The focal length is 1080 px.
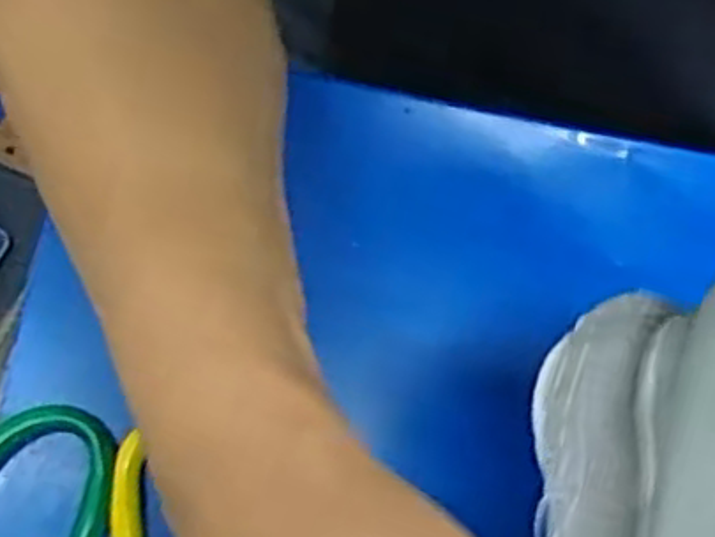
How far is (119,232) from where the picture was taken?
26.0cm

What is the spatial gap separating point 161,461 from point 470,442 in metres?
0.169

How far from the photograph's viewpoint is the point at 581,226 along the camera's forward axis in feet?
1.346

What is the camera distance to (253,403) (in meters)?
0.226

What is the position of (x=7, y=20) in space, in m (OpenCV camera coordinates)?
(-0.096, -0.068, 0.290)

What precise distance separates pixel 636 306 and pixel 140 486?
17.9cm

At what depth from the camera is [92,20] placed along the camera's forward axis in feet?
0.930

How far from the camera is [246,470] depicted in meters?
0.222

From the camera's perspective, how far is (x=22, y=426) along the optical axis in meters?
0.356

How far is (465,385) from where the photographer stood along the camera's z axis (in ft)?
1.286

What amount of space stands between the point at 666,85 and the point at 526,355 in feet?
0.352

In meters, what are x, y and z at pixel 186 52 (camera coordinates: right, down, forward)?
(-0.046, -0.058, 0.286)

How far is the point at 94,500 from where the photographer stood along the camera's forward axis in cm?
35.4

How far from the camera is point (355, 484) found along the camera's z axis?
0.221m

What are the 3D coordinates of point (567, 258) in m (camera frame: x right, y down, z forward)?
(0.078, -0.004, 0.408)
